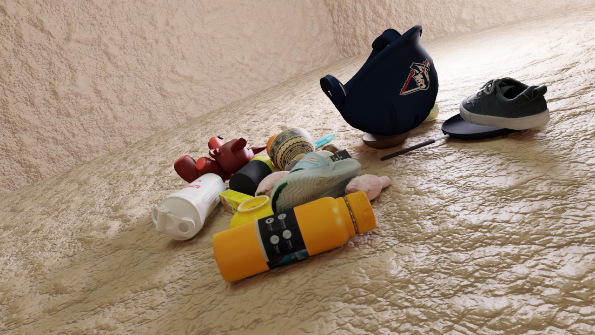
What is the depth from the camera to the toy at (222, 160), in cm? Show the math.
Opposite edges: (174, 167), (265, 147)
Real span across the view ≈ 23.5 cm
Apparent span = √((265 − 174)² + (167 − 147)²) = 93 px
Focal length ≈ 430 px
Depth = focal length × real span / apparent span = 430 × 23.5 / 93 = 108.7 cm
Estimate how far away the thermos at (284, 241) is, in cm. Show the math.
Opposite edges: (215, 260), (372, 208)
Real span across the view ≈ 24.6 cm
Apparent span = √((372 − 215)² + (260 − 208)²) = 165 px
Depth = focal length × real span / apparent span = 430 × 24.6 / 165 = 64.1 cm
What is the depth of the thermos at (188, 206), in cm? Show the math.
Opposite edges: (156, 229), (225, 188)
Real span across the view ≈ 17.1 cm
Apparent span = √((225 − 156)² + (229 − 188)²) = 80 px
Depth = focal length × real span / apparent span = 430 × 17.1 / 80 = 91.9 cm
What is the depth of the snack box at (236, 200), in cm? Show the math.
Opposite edges: (226, 211), (246, 194)
Real span across the view ≈ 5.3 cm
Apparent span = √((246 − 226)² + (211 − 194)²) = 26 px
Depth = focal length × real span / apparent span = 430 × 5.3 / 26 = 87.7 cm
